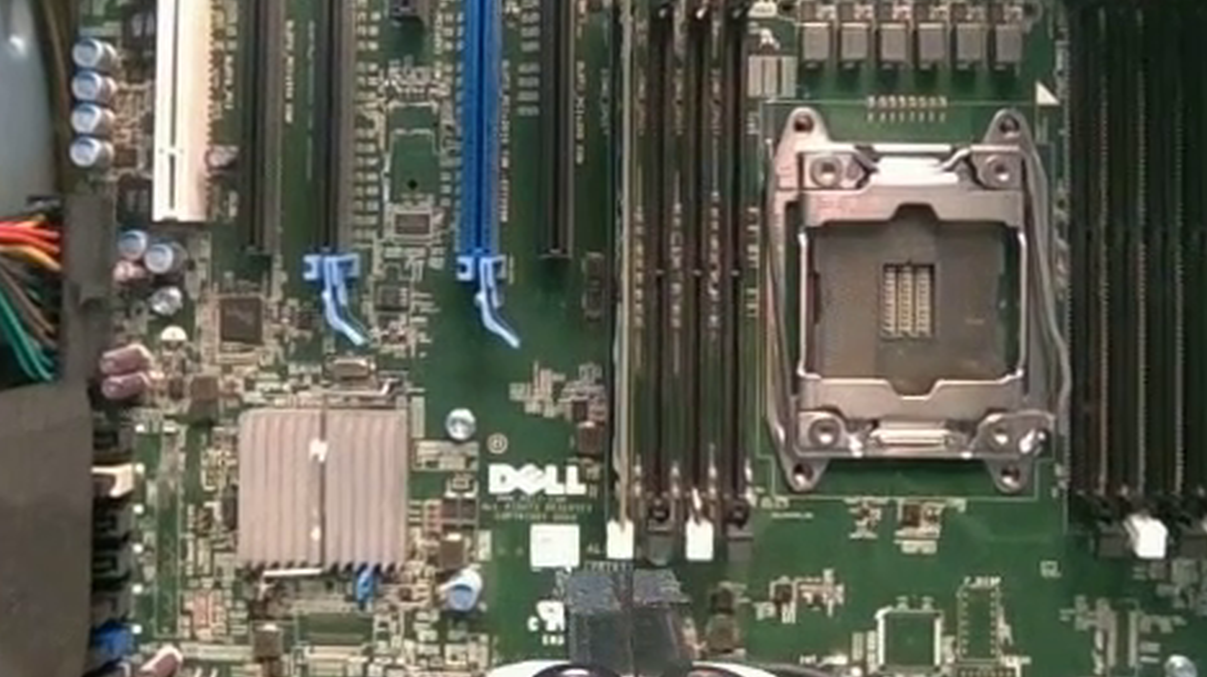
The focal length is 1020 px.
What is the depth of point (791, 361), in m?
0.274
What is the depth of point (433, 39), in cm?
28.2
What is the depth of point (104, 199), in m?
0.275
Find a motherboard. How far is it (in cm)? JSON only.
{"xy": [395, 616], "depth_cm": 27.8}
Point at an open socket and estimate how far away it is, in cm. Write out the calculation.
Location: (902, 297)
Endpoints: (908, 145), (908, 459)
Size in pixels = 459 − 145 = 314 px
Real size ≈ 8.4 cm
Depth = focal length × real size / size in pixels = 1020 × 8.4 / 314 = 27.3 cm
